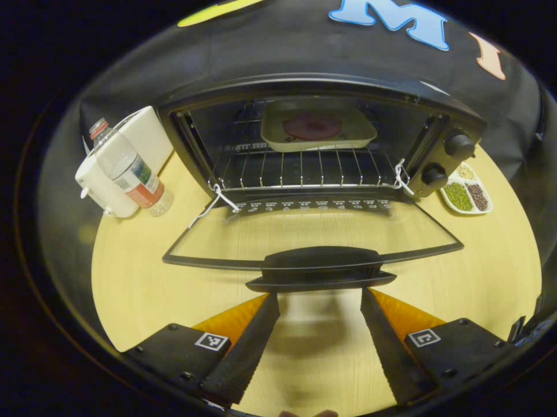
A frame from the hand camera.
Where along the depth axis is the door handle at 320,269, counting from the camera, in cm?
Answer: about 11.5 centimeters
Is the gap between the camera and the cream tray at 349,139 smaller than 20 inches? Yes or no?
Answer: yes
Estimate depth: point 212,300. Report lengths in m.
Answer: about 0.212 meters
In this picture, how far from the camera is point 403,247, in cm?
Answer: about 20.5 centimeters
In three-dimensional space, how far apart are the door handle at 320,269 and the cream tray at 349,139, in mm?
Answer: about 223 millimeters
